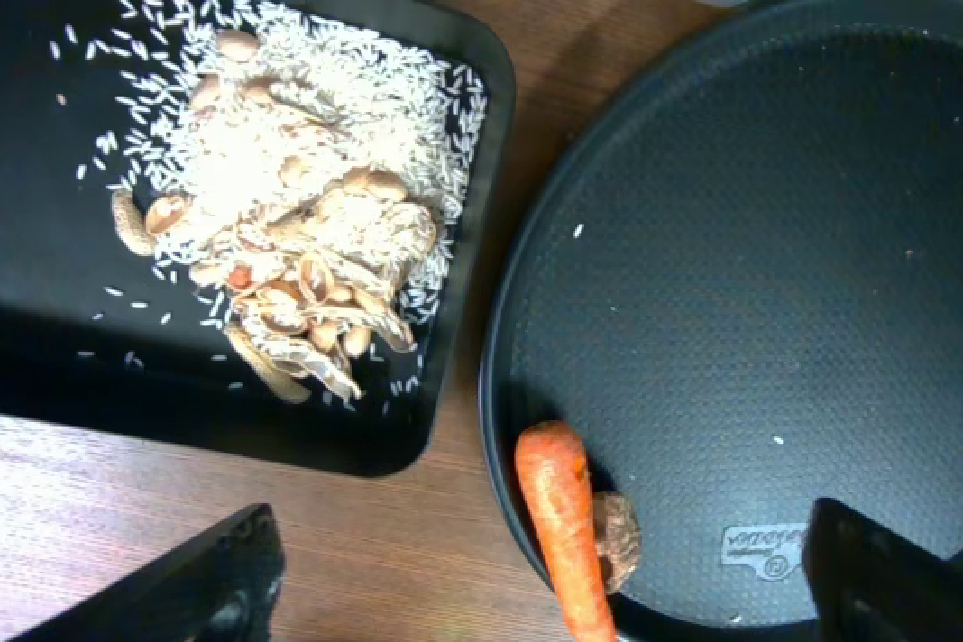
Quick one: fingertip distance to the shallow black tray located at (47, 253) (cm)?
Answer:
26.6
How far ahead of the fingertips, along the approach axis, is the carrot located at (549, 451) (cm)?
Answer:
14.2
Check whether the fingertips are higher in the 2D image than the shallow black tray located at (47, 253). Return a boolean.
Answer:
False
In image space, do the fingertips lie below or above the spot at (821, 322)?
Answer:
Below
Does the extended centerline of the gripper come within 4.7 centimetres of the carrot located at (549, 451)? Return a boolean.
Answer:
False
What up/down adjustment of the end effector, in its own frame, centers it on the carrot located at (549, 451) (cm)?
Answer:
9.5 down
